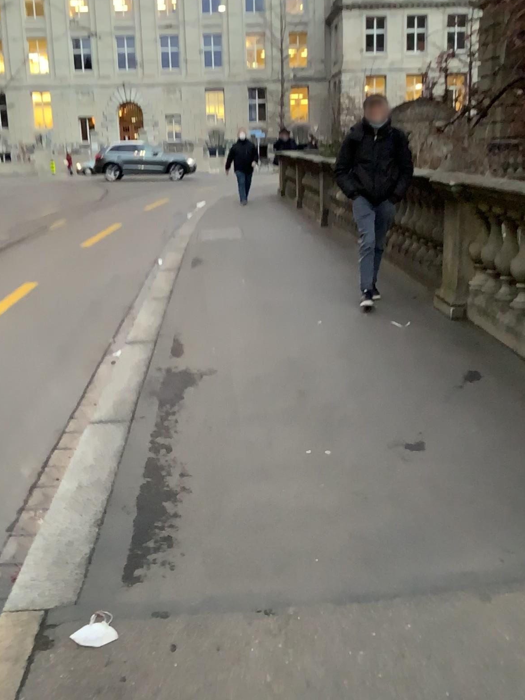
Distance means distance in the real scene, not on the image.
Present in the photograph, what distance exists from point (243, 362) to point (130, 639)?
2.49 metres

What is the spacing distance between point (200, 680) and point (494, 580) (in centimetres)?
102

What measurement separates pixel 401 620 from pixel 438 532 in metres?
0.50

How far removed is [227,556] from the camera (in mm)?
2615

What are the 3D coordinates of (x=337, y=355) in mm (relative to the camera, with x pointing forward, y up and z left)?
(4583, -36, -484)

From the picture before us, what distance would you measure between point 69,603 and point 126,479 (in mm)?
860

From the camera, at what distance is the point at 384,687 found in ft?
6.55

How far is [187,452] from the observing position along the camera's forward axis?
3433 millimetres

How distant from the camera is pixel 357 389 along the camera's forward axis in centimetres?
407

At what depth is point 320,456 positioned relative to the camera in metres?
3.33

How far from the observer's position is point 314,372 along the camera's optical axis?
4.34 m

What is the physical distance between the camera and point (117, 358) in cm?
493

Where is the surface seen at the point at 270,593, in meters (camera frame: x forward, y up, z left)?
(2.41, -0.81, -0.03)

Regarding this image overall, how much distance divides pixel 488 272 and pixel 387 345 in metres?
0.92

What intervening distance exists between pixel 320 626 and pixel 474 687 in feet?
1.56

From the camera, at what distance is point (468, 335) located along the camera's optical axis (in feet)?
16.0

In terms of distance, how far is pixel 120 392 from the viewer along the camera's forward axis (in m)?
4.30

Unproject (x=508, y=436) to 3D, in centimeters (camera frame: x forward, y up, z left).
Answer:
(344, -41, -117)
